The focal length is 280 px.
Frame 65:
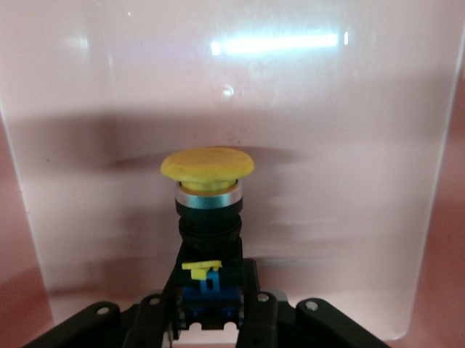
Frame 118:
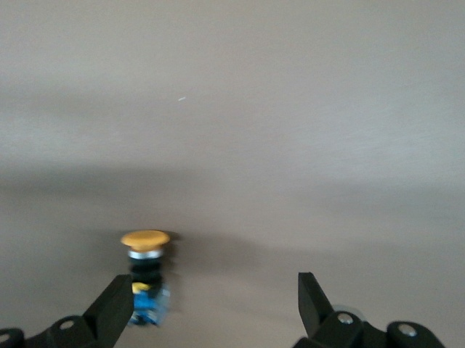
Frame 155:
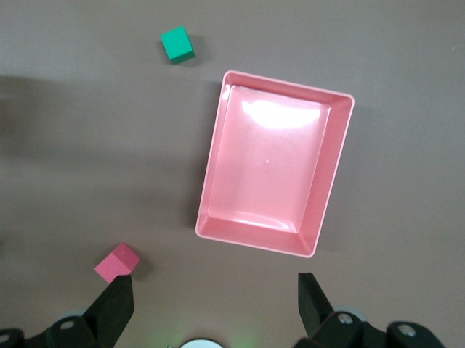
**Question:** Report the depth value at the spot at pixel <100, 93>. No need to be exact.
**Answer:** Around 0.61 m

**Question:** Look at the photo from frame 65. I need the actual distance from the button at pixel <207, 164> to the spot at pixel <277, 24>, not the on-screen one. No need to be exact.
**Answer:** Around 0.07 m

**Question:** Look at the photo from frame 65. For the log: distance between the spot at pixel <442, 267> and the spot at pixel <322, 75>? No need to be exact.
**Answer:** Around 0.11 m

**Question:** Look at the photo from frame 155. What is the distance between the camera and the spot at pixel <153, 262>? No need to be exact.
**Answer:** Around 0.68 m

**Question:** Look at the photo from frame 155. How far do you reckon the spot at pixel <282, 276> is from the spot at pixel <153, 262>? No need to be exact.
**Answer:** Around 0.32 m

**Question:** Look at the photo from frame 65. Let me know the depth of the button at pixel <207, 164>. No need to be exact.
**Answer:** Around 0.12 m

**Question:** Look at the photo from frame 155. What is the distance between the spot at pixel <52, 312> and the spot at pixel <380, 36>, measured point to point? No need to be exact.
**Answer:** Around 1.01 m

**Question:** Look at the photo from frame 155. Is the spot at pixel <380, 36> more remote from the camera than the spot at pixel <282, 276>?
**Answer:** No

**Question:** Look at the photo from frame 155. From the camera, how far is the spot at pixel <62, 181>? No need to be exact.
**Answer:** Around 0.65 m

